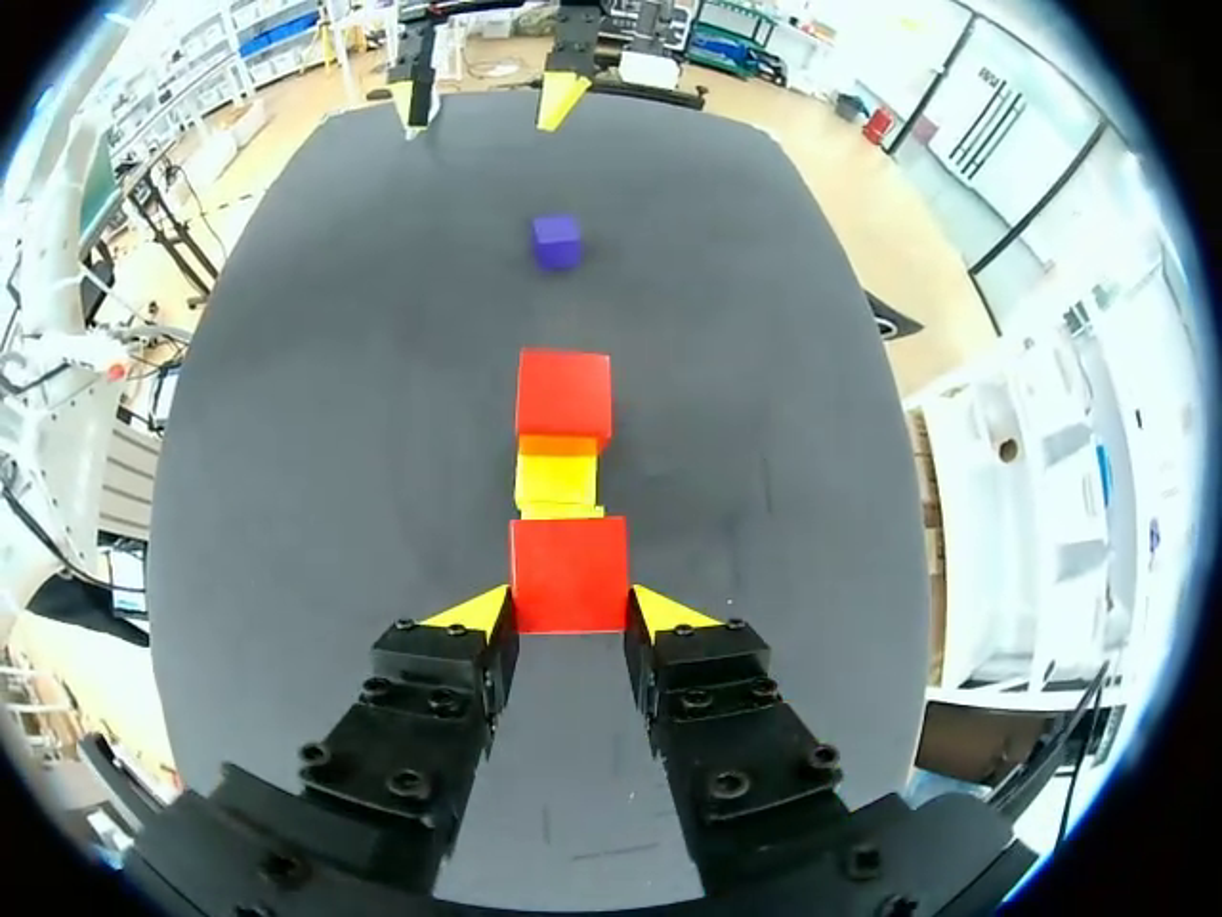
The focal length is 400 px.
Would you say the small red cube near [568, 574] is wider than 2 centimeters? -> Yes.
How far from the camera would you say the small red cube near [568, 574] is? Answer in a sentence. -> From where the picture was taken, the small red cube near [568, 574] is about 10.5 centimeters away.
